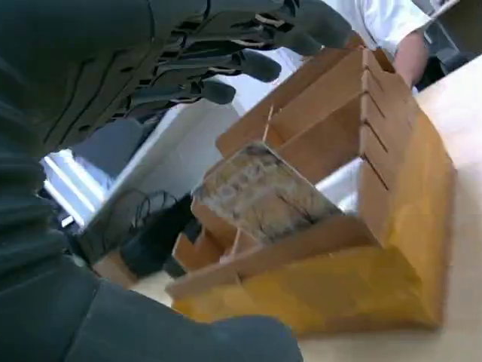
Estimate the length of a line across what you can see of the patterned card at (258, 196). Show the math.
True size ≈ 4.8 cm
Edges: (218, 161), (296, 230)
Apparent size = √((296 - 218)² + (230 - 161)²) = 104 px
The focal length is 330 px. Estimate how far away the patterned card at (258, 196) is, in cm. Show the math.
Depth = focal length · true size / apparent size = 330 · 4.8 / 104 = 15.2 cm
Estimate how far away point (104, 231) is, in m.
0.89
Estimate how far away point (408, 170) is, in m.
0.17
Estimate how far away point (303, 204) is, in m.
0.14
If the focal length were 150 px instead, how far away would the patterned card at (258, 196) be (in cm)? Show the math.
Depth = focal length · true size / apparent size = 150 · 4.8 / 104 = 6.9 cm
